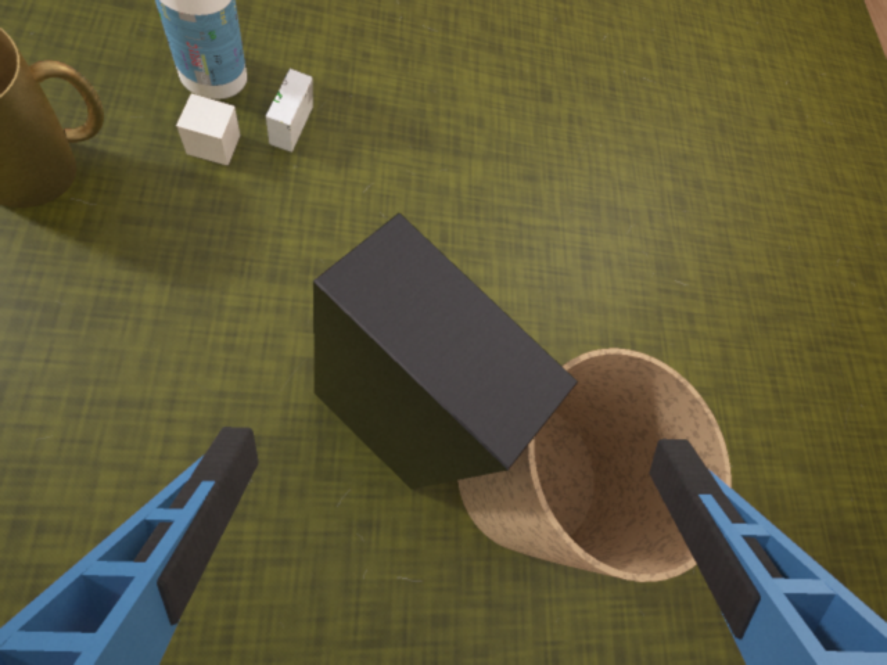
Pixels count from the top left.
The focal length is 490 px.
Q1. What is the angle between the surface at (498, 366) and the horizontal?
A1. 0 degrees

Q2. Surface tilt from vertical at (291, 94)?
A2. 90 degrees

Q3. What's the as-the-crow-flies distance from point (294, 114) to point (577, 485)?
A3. 385 millimeters

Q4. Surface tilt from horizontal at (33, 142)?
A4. 86 degrees

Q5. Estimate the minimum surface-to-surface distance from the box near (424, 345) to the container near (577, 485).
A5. 6 millimeters

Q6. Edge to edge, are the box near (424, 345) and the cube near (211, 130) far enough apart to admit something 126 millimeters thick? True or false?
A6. true

